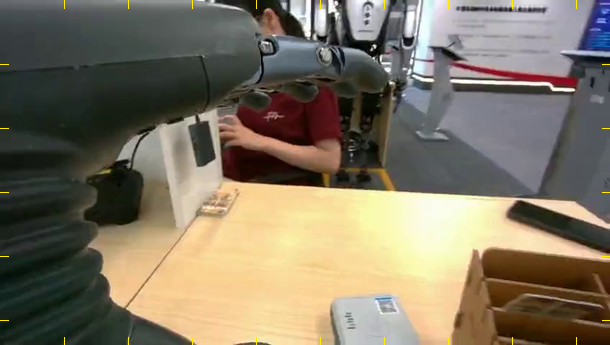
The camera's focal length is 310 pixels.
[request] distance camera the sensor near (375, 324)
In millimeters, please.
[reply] around 352 millimetres
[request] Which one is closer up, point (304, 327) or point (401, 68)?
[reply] point (304, 327)
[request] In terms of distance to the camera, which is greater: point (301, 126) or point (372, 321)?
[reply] point (301, 126)
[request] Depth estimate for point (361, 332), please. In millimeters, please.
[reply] around 342 millimetres
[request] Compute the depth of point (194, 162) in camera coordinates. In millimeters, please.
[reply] around 614 millimetres
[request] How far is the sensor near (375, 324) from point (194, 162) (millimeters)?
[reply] around 448 millimetres
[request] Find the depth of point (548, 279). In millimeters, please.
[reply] around 306 millimetres
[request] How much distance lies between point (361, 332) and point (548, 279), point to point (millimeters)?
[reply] around 200 millimetres
